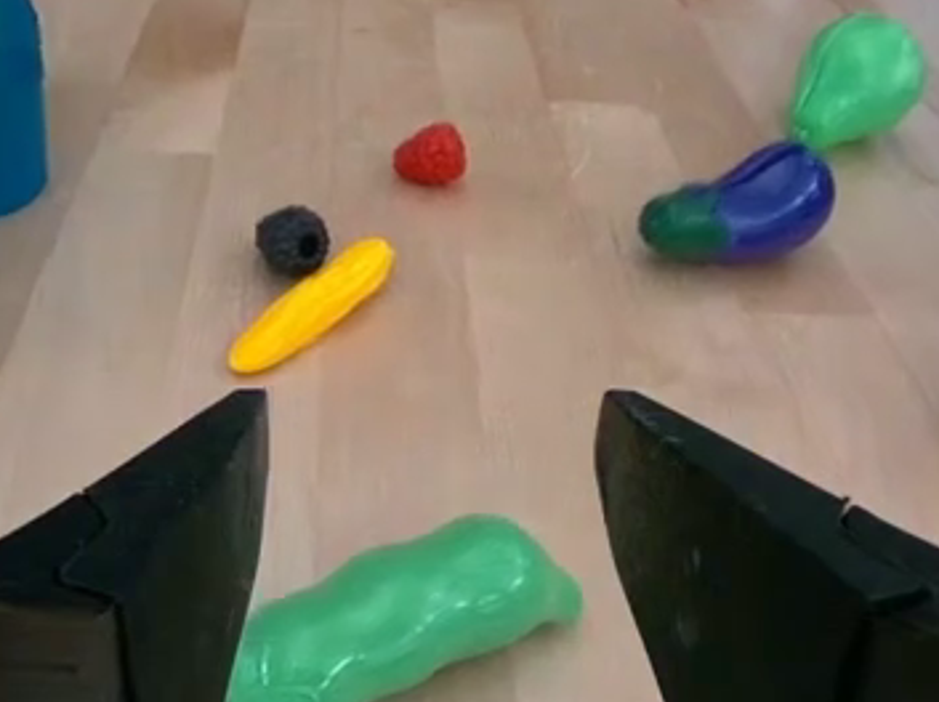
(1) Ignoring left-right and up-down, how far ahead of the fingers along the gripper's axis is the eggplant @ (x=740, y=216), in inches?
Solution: 7.1in
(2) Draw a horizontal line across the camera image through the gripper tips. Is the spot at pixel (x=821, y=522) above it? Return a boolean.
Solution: false
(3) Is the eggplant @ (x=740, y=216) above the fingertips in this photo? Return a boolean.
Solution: true
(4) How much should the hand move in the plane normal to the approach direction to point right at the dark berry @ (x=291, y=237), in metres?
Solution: 0.031m to the left and 0.026m down
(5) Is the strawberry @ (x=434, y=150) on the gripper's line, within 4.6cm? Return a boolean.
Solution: true
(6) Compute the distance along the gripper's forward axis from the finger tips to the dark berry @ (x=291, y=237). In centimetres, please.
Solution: 16.5cm
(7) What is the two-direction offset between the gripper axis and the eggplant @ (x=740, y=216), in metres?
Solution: 0.118m to the right and 0.024m down
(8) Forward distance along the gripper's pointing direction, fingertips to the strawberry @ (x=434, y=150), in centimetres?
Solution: 21.9cm
